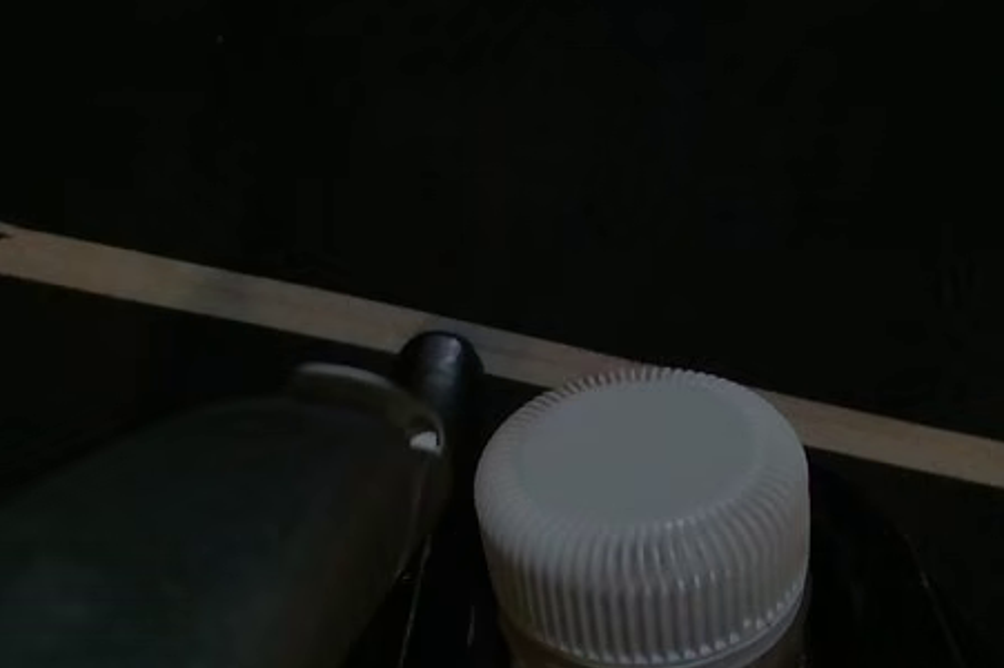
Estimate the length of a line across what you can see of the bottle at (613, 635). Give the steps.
Physical size ≈ 2.4 cm
Edge pixels: (507, 642), (803, 625)
Apparent size = √((803 − 507)² + (642 − 625)²) = 296 px
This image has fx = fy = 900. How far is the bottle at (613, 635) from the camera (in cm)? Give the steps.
Depth = focal length × physical size ÷ apparent size = 900 × 2.4 ÷ 296 = 7.3 cm
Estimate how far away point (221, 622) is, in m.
0.108
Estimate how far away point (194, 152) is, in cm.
60.0
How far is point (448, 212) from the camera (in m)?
0.607
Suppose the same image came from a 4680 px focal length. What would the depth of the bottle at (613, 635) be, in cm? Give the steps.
Depth = focal length × physical size ÷ apparent size = 4680 × 2.4 ÷ 296 = 37.9 cm
